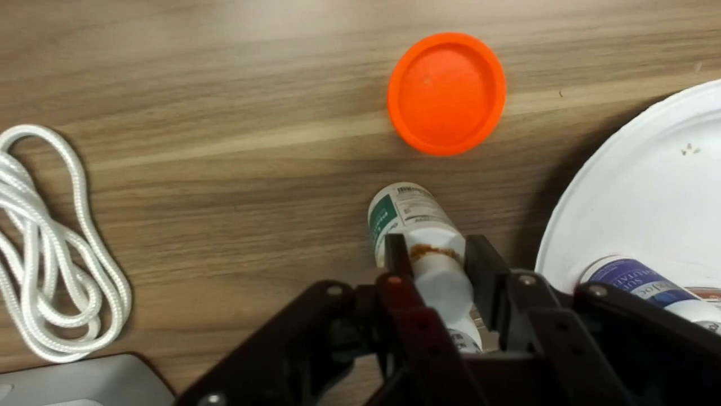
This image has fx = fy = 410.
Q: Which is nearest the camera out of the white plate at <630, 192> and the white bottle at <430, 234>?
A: The white bottle
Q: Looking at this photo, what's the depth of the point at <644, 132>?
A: 8.6 inches
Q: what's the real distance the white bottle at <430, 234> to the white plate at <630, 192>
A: 6.0 inches
